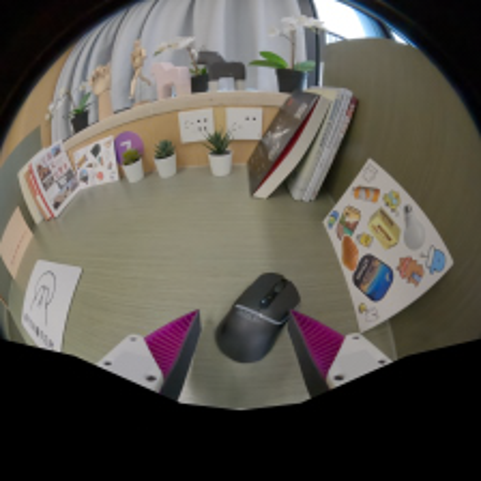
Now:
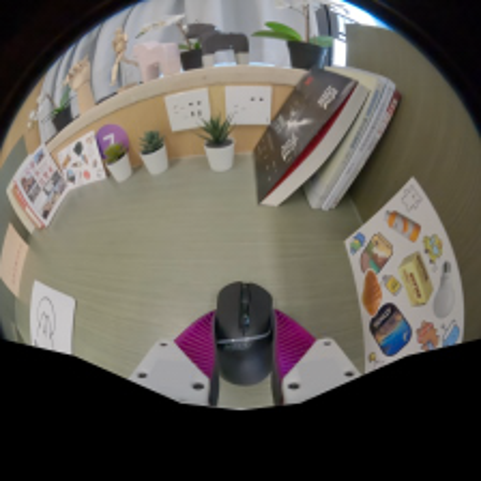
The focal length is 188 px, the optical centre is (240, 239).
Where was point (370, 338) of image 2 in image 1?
[356, 290]
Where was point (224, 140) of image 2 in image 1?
[224, 150]
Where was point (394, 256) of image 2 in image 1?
[362, 218]
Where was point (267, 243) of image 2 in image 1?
[258, 222]
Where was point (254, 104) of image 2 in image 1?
[248, 122]
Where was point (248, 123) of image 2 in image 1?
[243, 138]
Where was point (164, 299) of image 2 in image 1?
[171, 260]
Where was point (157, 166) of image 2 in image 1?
[167, 171]
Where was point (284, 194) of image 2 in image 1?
[271, 187]
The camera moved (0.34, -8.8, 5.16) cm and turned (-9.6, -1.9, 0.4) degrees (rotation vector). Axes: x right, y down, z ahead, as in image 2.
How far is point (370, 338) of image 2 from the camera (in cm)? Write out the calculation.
Match in image 1: (356, 290)
Lens distortion: too large to triangulate
Estimated depth ≈ 16.2 cm
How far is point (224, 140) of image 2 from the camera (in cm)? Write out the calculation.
Match in image 1: (224, 150)
Lens distortion: too large to triangulate
Estimated depth ≈ 32.1 cm
